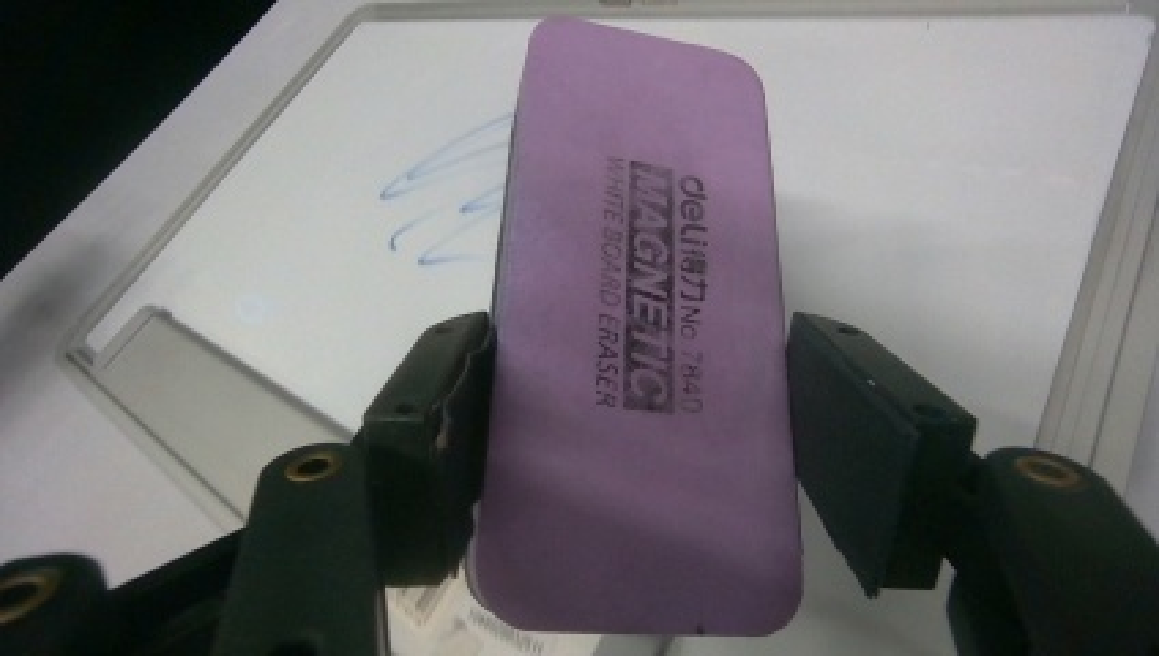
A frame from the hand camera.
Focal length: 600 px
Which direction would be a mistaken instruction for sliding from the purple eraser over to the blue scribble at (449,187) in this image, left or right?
right
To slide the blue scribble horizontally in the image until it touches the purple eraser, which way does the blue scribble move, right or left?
right
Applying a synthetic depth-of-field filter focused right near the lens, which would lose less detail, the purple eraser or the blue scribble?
the purple eraser
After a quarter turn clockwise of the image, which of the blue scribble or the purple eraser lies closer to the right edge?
the blue scribble
